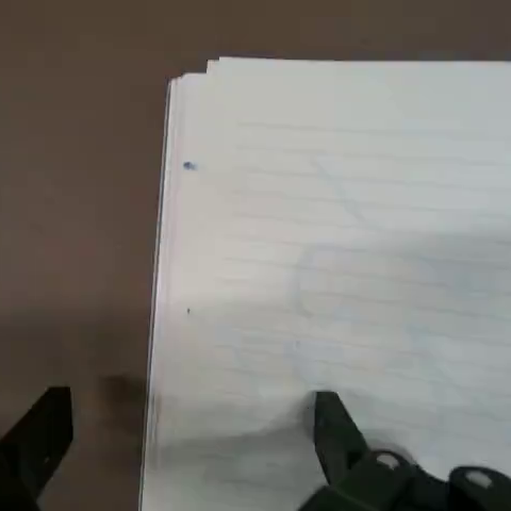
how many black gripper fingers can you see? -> there are two black gripper fingers in view.
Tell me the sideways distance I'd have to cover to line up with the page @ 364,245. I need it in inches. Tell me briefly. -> I'd say 2.3 inches to the right.
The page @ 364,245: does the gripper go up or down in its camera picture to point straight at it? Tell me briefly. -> Up from the camera's view.
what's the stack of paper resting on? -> it's lying on a brown surface.
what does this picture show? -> a stack of white paper with faint lines showing on it lies on a brown surface, with black gripper fingers at the bottom edge.
